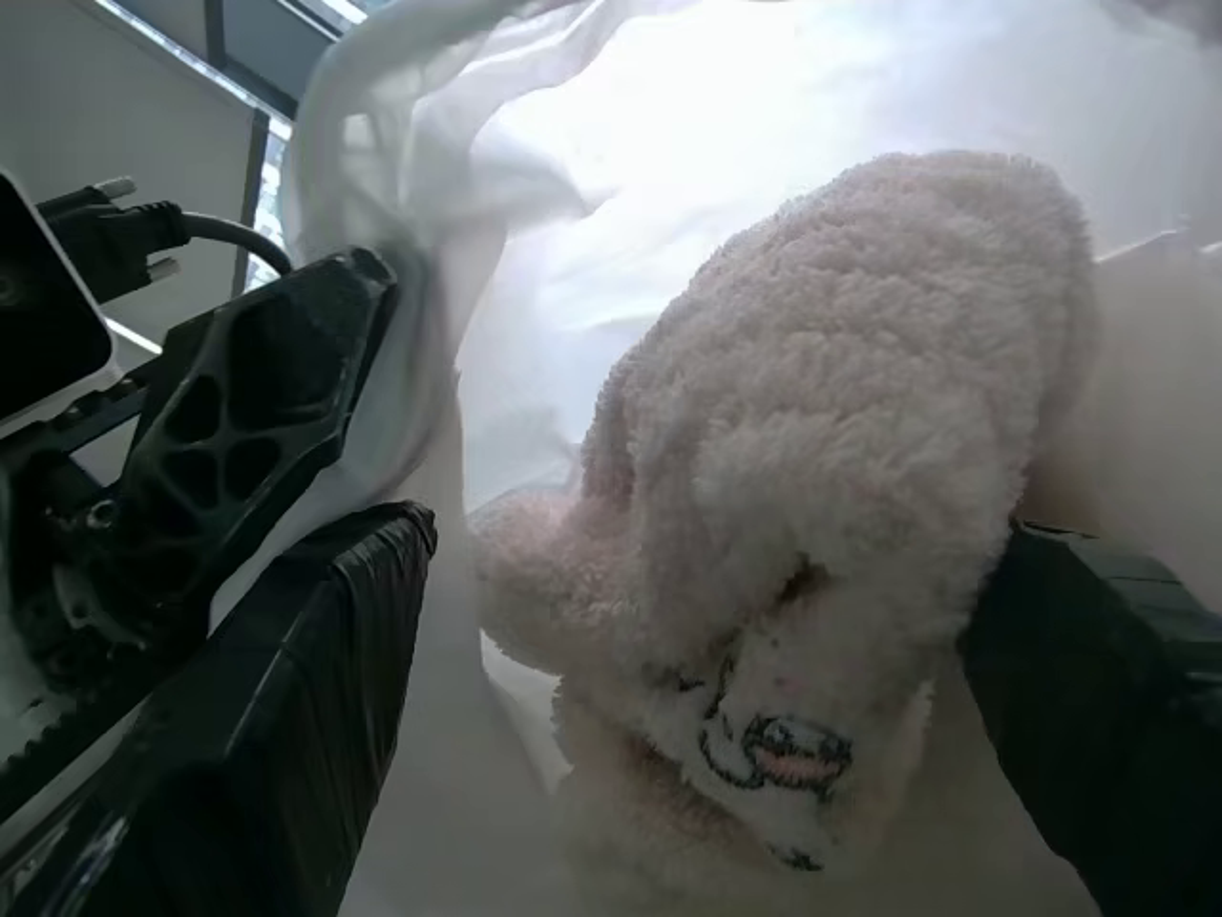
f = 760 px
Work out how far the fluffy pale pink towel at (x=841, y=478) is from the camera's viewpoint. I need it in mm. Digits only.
70
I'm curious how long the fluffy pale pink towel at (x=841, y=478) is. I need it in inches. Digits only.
3.9
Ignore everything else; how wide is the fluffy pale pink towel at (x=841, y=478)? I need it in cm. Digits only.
5.3
